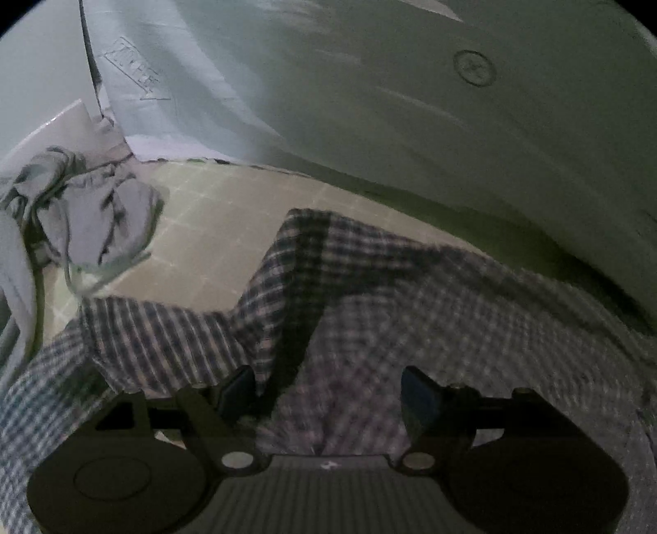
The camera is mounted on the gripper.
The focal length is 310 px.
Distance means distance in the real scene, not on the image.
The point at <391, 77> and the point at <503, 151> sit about 10.7 cm from each other.
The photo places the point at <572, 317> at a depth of 22.3 cm.
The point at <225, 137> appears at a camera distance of 31.5 cm.
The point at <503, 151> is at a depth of 19.8 cm.
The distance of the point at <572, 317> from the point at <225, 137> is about 42.0 cm.
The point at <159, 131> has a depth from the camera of 33.0 cm.
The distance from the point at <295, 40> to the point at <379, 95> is 8.9 cm.
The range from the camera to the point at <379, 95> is 21.3 cm.
